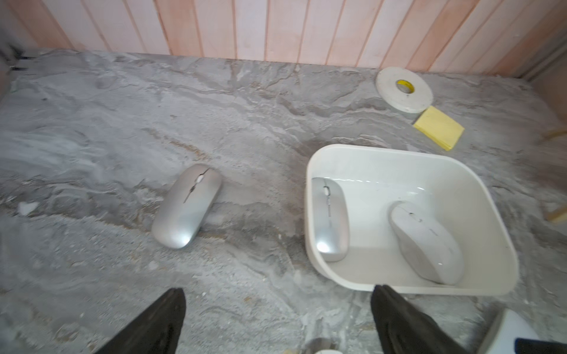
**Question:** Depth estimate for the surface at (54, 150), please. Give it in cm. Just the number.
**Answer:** 28.6

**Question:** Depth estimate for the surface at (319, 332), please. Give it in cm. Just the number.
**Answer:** 22.6

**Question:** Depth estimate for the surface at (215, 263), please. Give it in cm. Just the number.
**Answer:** 24.5

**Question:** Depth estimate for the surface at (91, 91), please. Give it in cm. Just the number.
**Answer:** 33.9

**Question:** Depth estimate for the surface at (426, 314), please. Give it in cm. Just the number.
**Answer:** 24.7

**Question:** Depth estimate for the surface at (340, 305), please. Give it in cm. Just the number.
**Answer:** 23.9

